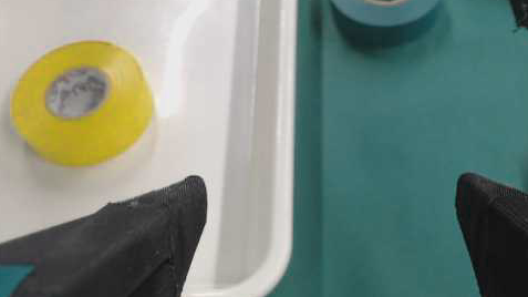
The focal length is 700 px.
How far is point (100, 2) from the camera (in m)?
0.457
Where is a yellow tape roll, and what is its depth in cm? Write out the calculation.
Location: (81, 103)
Edge pixels: (18, 132), (143, 76)
Apparent size = sqrt((143 - 18)^2 + (132 - 76)^2) = 137 px
Real size: about 7.3 cm
Distance from the camera = focal length * real size / apparent size = 700 * 7.3 / 137 = 37.3 cm
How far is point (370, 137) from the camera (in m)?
0.395
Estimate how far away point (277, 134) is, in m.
0.346
